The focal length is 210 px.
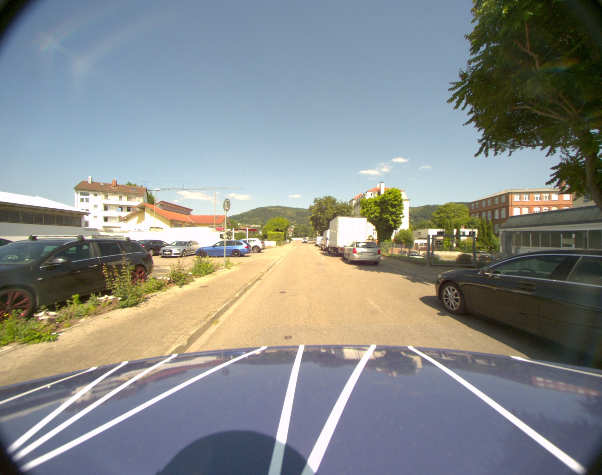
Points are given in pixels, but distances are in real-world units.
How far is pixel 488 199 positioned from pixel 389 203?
3070 inches

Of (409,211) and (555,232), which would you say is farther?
(409,211)

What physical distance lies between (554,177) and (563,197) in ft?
3.90

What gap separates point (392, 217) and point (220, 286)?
15.1 metres

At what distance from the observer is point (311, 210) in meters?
60.4

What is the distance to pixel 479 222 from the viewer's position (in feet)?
208

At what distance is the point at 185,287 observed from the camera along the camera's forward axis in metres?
6.33

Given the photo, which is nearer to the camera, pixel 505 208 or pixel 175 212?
pixel 175 212

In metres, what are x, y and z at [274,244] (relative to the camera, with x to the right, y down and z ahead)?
(-4.83, 0.80, 36.63)

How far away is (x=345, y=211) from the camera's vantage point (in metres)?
40.5

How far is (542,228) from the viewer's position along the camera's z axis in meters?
26.7

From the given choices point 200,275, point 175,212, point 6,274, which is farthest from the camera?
point 175,212

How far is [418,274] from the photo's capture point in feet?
38.3

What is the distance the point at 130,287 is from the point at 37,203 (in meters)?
20.5

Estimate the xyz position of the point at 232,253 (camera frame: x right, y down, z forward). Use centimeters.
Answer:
(-573, 110, 1728)

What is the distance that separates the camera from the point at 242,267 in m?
11.8

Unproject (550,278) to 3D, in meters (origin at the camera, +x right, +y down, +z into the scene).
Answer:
(3.34, 0.52, 2.84)

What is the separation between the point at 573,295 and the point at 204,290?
24.2 ft

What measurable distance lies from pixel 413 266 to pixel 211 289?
12617 millimetres

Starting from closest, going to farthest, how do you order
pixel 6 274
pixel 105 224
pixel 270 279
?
pixel 6 274
pixel 270 279
pixel 105 224

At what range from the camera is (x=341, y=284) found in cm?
836

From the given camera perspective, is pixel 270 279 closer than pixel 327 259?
Yes

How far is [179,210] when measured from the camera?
162ft
